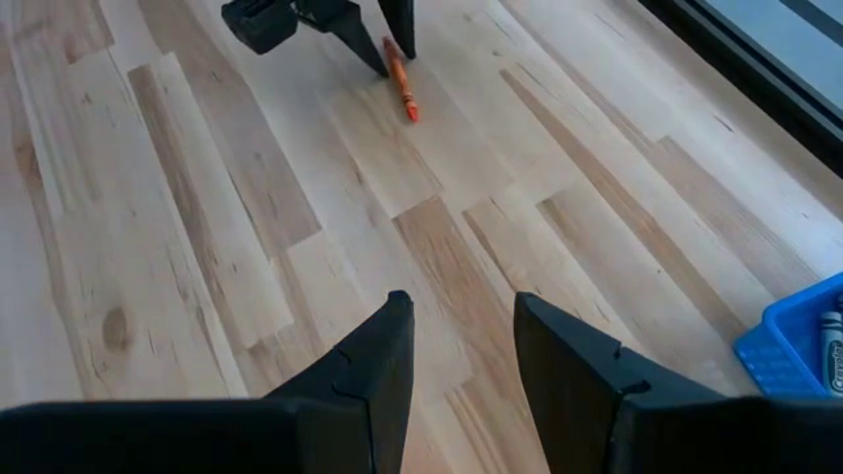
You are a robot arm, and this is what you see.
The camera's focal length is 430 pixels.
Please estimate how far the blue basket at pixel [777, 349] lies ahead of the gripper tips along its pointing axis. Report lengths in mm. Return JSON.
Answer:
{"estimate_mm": 79}
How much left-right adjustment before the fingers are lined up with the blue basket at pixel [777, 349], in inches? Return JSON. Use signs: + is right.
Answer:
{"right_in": 6.3}
